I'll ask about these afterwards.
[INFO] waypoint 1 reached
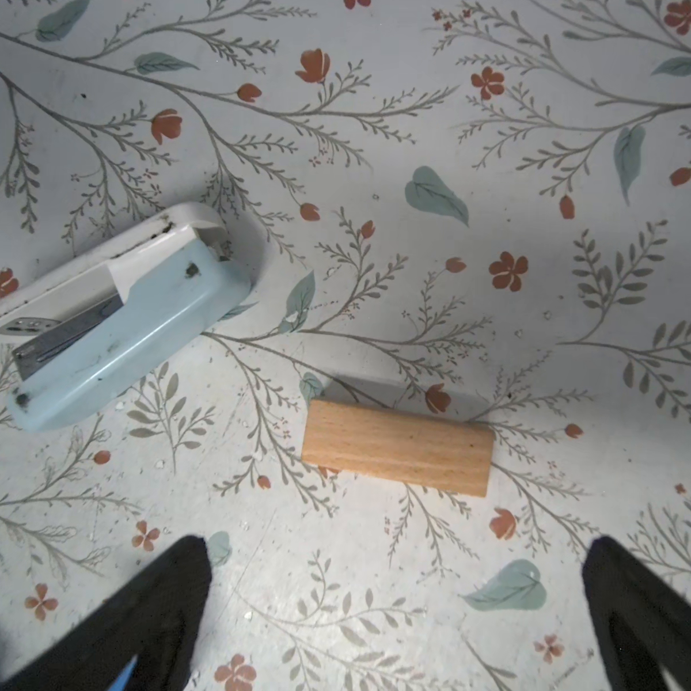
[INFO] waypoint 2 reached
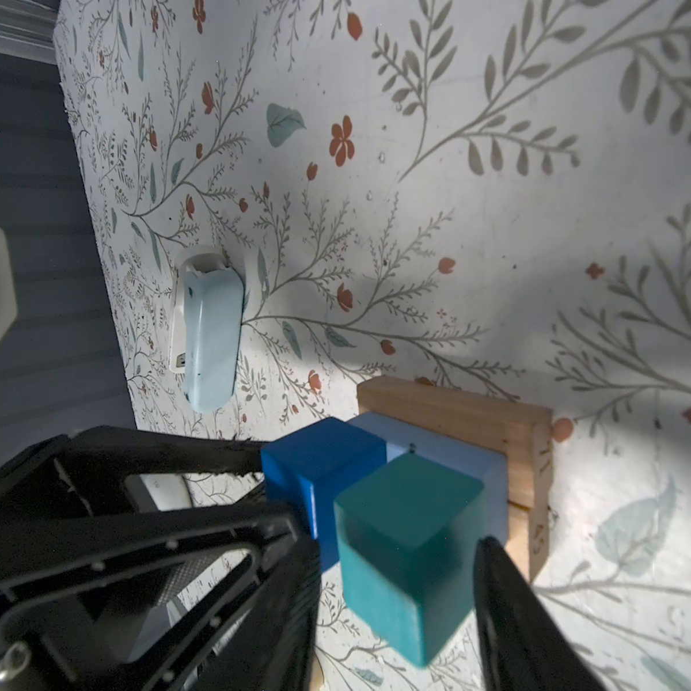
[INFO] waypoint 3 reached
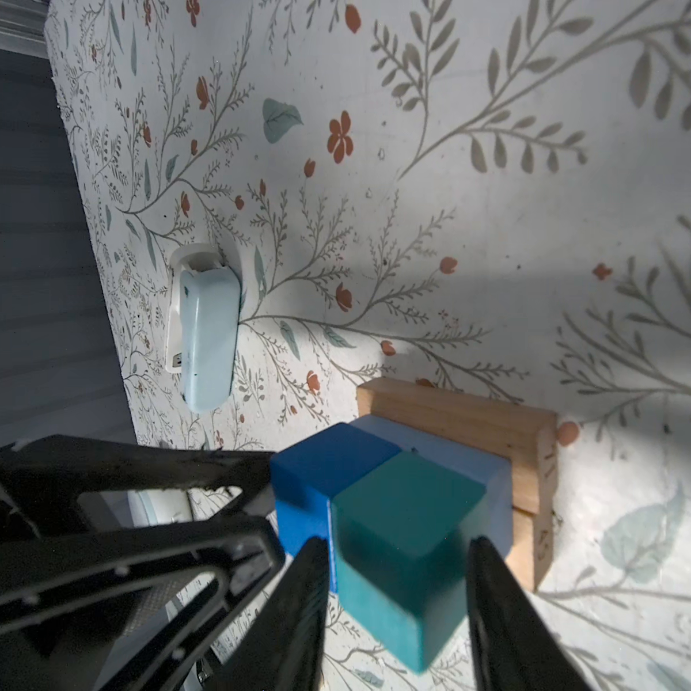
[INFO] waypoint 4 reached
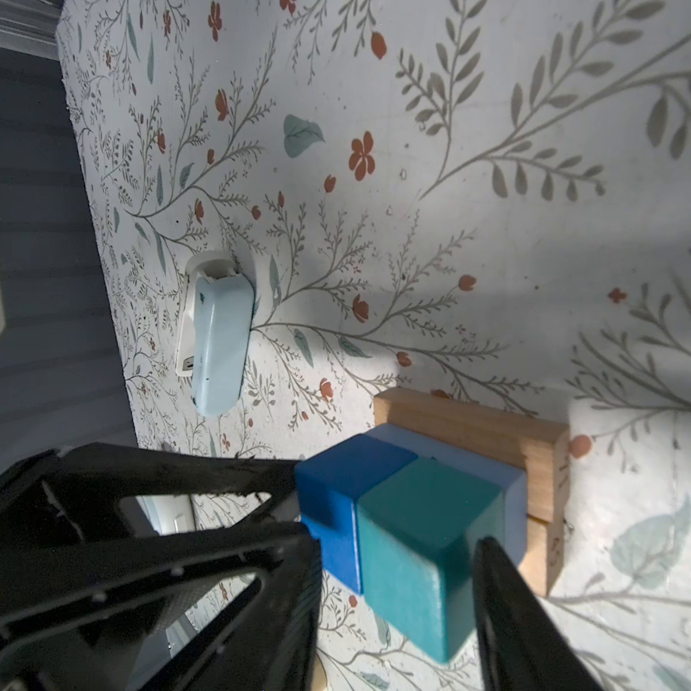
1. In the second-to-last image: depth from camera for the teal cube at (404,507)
The camera is 95 millimeters from the teal cube at (404,507).
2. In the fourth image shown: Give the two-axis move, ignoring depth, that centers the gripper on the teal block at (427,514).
You'd go 8 millimeters right and 5 millimeters up.
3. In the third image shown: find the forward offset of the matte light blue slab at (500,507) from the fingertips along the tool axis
15 millimeters in the pointing direction.
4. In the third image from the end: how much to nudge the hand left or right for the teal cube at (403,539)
Something like 2 millimeters right.
